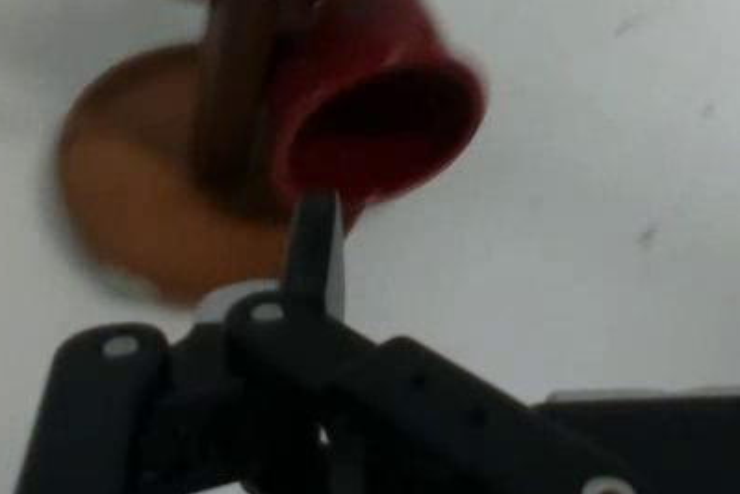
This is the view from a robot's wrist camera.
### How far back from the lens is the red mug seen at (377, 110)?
Along the camera's viewing axis, the red mug seen at (377, 110) is 55.1 centimetres out.

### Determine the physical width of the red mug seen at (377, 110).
Side to side, the width of the red mug seen at (377, 110) is about 8.8 centimetres.

